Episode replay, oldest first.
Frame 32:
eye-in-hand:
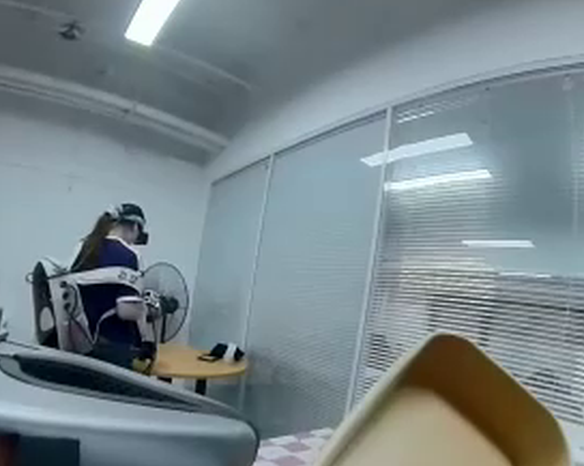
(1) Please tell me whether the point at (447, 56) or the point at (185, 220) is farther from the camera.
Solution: Between the point at (185, 220) and the point at (447, 56), the one that lies farther from the camera is the point at (185, 220).
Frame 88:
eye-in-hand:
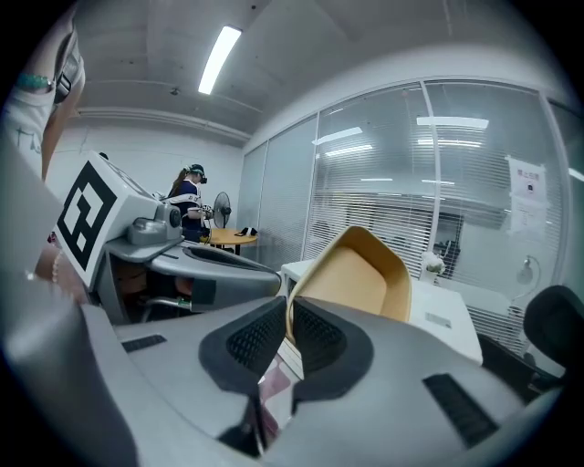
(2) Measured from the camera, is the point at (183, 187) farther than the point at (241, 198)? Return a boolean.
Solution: false
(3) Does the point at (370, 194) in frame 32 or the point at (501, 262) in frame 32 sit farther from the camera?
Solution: Between the point at (370, 194) in frame 32 and the point at (501, 262) in frame 32, the one lying at greater depth is the point at (370, 194) in frame 32.
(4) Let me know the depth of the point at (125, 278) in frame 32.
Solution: Along the camera's viewing axis, the point at (125, 278) in frame 32 is 1.35 meters out.
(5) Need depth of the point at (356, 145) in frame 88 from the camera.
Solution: From where the picture was taken, the point at (356, 145) in frame 88 is about 1.02 meters away.
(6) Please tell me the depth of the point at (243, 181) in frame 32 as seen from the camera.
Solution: The estimated depth of the point at (243, 181) in frame 32 from the camera is 3.10 meters.
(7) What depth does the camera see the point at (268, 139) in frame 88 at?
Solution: The point at (268, 139) in frame 88 appears at a camera distance of 2.13 meters.
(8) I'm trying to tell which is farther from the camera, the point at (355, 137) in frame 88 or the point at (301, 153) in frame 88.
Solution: From the camera's viewpoint, the farther of the point at (355, 137) in frame 88 and the point at (301, 153) in frame 88 is the point at (301, 153) in frame 88.
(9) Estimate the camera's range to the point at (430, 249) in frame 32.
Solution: The point at (430, 249) in frame 32 has a depth from the camera of 1.46 meters.
